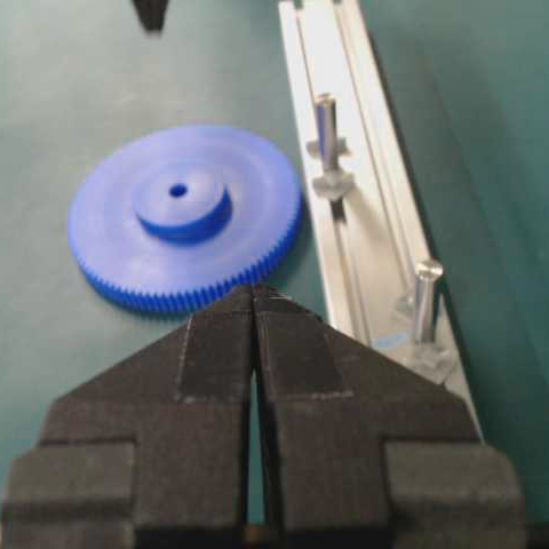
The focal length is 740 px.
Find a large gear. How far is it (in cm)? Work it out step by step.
Location: (188, 214)
Endpoints: (78, 265), (292, 167)
Size in the image = √((292 − 78)² + (265 − 167)²) = 235 px
True size ≈ 14.3 cm
Distance = focal length × true size / size in the image = 740 × 14.3 / 235 = 45.0 cm
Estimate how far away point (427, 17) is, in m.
0.56
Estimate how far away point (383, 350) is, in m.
0.36
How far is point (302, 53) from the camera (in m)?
0.52
